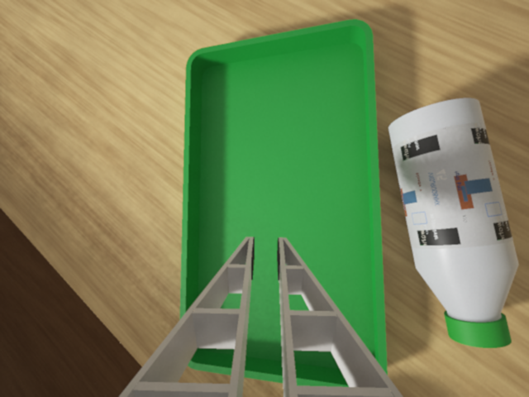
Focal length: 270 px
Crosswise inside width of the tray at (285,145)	5.6 inches
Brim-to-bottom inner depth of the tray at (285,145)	0.8 inches
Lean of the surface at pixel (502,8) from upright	90 degrees
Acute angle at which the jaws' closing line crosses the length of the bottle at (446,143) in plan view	81 degrees
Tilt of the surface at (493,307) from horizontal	32 degrees
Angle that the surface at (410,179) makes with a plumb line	29 degrees
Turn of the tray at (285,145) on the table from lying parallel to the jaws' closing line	89 degrees
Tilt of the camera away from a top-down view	16 degrees
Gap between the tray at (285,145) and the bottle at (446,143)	0.3 inches
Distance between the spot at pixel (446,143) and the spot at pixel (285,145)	4.4 inches
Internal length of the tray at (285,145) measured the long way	9.9 inches
